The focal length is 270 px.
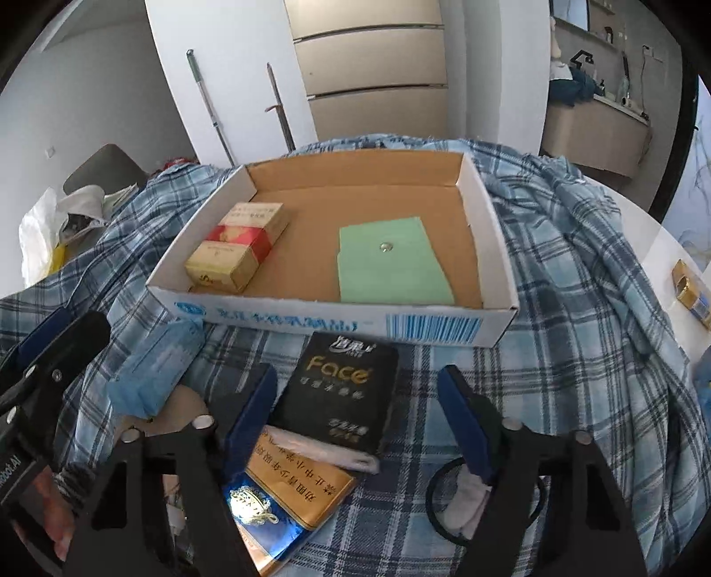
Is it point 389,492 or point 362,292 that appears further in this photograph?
point 362,292

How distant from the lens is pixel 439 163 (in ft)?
0.784

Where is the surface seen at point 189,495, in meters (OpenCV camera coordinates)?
(-0.040, 0.049, 0.044)

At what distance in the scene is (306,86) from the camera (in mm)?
776

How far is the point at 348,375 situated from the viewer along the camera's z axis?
120mm

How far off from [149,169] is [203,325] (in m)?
3.247

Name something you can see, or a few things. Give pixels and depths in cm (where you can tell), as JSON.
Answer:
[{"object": "green envelope", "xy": [391, 266], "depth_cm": 18.7}, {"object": "small gold box", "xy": [691, 289]}, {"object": "black hair tie", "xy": [485, 502]}, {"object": "blue tissue pack", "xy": [156, 369], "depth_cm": 12.3}, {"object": "blue plaid cloth", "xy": [578, 266], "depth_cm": 16.0}, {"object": "shallow cardboard box", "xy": [338, 318], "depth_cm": 14.1}]

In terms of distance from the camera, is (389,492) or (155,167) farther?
(155,167)

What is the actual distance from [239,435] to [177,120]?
146.06 inches

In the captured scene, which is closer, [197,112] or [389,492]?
[389,492]

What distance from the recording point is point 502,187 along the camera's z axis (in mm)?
229

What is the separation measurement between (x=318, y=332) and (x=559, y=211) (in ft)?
0.743

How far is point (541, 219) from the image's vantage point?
0.198 metres

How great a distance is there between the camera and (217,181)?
34.3 cm

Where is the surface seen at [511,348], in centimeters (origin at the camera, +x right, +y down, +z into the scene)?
(9.5, 3.2, 14.5)

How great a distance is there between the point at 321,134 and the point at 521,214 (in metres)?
0.968

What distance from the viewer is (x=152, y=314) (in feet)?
0.669

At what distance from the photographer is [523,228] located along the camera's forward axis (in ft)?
0.654
